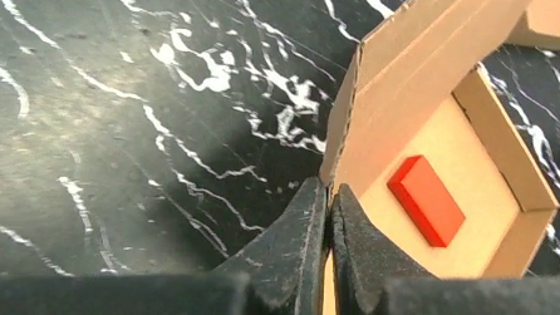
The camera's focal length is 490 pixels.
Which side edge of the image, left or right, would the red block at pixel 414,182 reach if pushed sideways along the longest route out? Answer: left
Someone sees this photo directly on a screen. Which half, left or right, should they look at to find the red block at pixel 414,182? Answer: right
